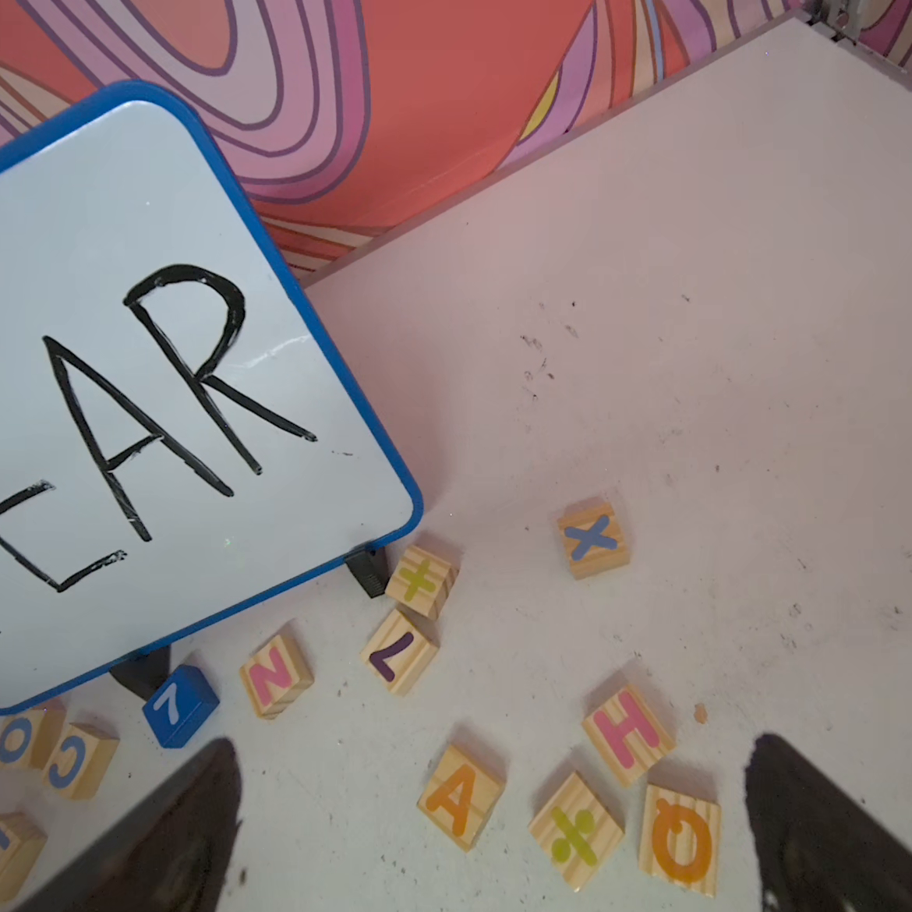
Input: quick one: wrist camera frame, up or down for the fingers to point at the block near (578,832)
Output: down
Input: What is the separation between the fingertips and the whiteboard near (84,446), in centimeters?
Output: ~26.2 centimeters
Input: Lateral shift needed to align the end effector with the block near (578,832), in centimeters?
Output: right: 3.2 centimeters
